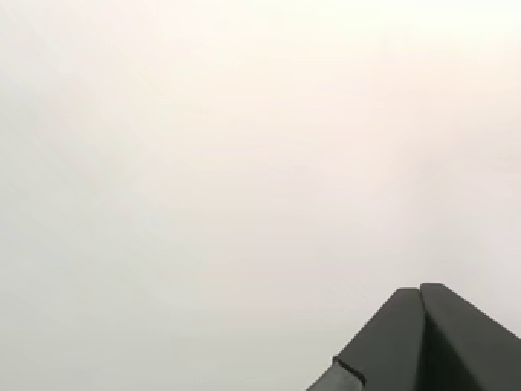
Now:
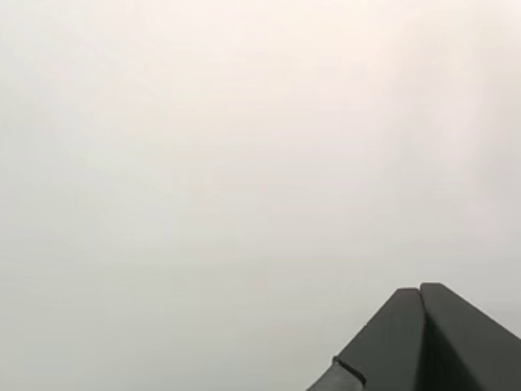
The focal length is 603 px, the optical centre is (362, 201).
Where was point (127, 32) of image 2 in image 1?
[196, 108]
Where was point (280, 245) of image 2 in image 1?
[334, 318]
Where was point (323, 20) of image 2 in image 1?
[383, 98]
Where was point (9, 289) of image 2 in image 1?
[69, 352]
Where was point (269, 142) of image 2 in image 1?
[327, 215]
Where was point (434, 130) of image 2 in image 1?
[492, 206]
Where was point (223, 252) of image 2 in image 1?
[277, 324]
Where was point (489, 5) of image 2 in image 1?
out of view
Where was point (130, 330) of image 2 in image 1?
out of view
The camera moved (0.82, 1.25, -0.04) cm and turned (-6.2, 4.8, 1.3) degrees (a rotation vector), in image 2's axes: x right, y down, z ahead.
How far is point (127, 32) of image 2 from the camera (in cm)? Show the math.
In image 1: (196, 108)
Lens distortion: small
With the camera's turn undone = (196, 108) rotated by (6.2, -4.8, -1.3) degrees = (133, 41)
Shift in y = 41 - 32 = 9 px, too small to triangulate
Estimated depth: about 81.5 cm
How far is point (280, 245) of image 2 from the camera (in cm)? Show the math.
In image 1: (334, 318)
Lens distortion: small
With the camera's turn undone = (334, 318) rotated by (6.2, -4.8, -1.3) degrees = (286, 253)
Shift in y = 253 - 245 = 8 px, too small to triangulate
Estimated depth: about 94.5 cm
